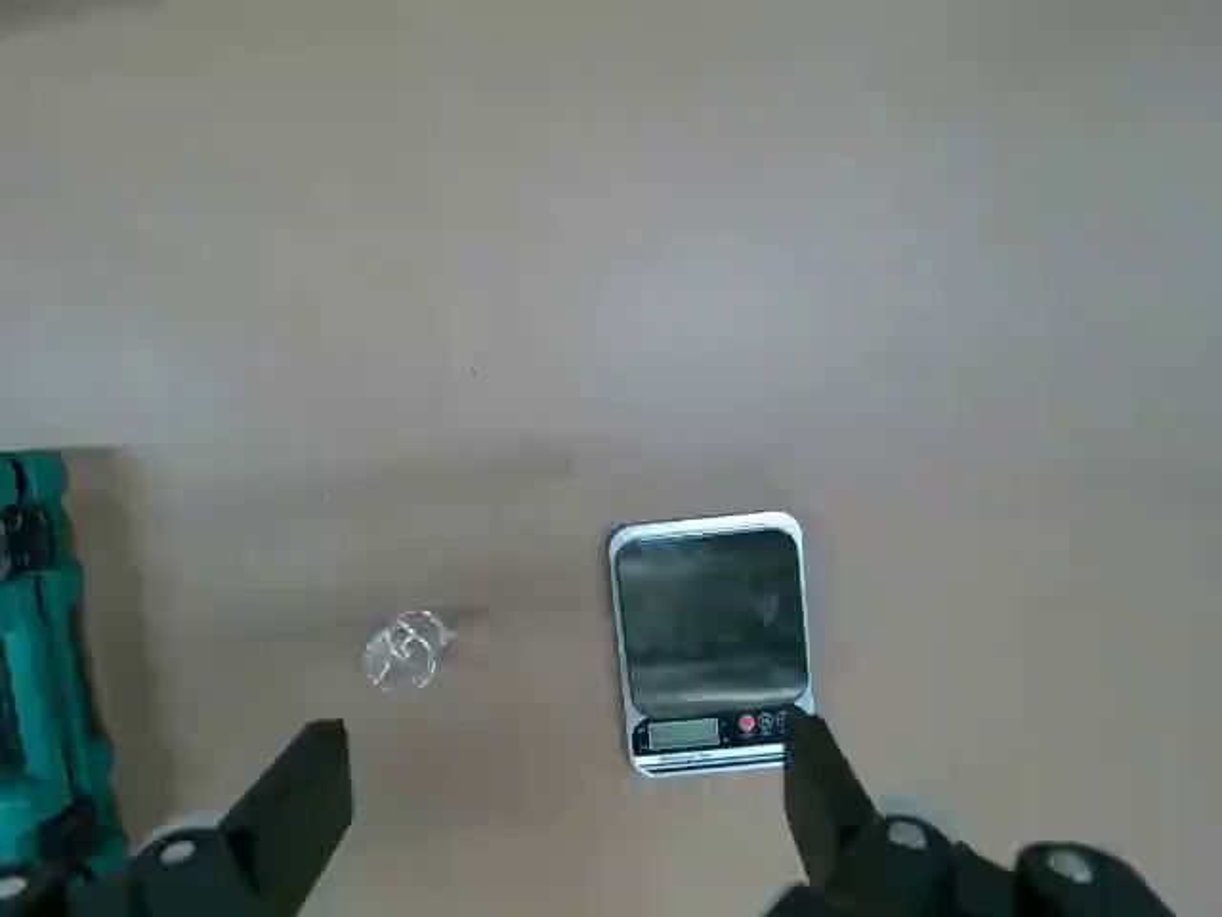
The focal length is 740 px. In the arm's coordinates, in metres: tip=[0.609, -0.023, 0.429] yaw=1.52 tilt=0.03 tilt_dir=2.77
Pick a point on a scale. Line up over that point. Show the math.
Scale: pixel (707, 591)
Going straight down, the gripper lands at: (600, 483)
Offset right in the image ≈ 0.080 m
Offset up in the image ≈ -0.080 m
Image right, in the arm's axes = (cos(yaw), sin(yaw)) = (cos(1.52), sin(1.52)) = (0.051, 0.999)
Image up, in the arm's axes = (-sin(yaw), cos(yaw)) = (-0.999, 0.051)
Move = offset right × image right + offset up × image up = 0.080 × (0.051, 0.999) + (-0.080) × (-0.999, 0.051) = (0.084, 0.076) m
Target = tip + move = (0.609, -0.023) + (0.084, 0.076) = (0.693, 0.053) m
Length of the move = √(0.084² + 0.076²) = 0.113 m
Lined up already (within 0.02 m)? 0.113 ≥ 0.02, so no
